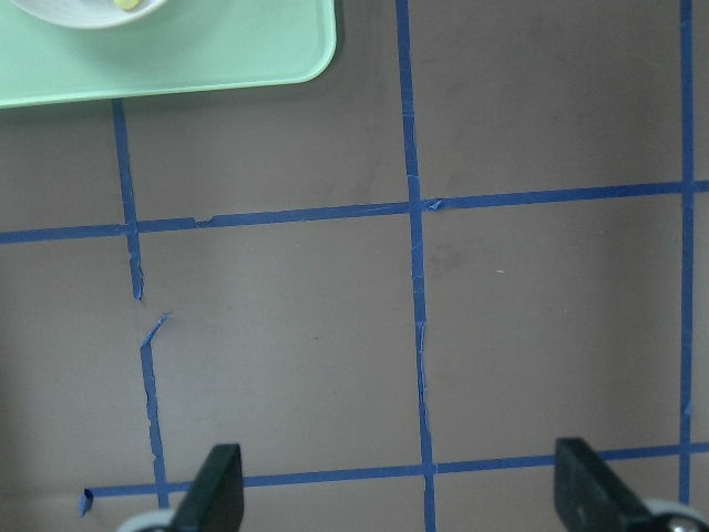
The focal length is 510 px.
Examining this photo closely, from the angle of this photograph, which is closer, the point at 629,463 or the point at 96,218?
the point at 96,218

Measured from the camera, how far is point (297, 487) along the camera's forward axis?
0.471 meters

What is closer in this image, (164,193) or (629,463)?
(164,193)

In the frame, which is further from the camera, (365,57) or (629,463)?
(629,463)

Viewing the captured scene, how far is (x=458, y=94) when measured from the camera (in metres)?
0.431

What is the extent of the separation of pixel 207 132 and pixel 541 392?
37.0 cm

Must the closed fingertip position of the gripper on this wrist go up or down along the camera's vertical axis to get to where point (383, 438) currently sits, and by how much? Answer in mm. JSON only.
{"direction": "down", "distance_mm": 97}

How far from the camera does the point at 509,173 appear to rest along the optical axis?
1.441 ft

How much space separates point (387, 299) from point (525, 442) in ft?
0.604

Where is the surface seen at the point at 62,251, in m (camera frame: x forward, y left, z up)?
(0.442, 0.252, 0.014)

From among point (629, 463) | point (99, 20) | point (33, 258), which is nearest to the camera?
point (99, 20)

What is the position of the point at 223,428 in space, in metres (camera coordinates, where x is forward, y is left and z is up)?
(0.463, 0.119, -0.145)

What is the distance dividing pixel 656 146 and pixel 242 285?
375 millimetres

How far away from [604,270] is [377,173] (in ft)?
0.710

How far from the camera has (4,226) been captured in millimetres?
438

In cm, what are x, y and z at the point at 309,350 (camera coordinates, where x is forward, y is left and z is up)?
(45.6, 4.1, -7.4)

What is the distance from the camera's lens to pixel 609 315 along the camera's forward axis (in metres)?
0.455

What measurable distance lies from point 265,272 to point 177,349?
104 mm

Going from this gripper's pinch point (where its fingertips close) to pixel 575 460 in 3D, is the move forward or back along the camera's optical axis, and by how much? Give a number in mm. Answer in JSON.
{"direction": "back", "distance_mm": 29}

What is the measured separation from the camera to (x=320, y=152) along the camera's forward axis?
43.5cm

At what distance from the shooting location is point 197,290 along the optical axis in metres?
0.448

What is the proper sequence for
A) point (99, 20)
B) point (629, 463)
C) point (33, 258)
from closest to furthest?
point (99, 20) → point (33, 258) → point (629, 463)

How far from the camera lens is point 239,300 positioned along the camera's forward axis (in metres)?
0.449

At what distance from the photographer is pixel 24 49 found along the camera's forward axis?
1.375 feet

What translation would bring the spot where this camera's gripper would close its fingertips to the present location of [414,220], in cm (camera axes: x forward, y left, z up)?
(28.3, -3.8, 9.9)

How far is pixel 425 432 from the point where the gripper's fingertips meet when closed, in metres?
0.324

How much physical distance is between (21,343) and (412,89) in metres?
0.404
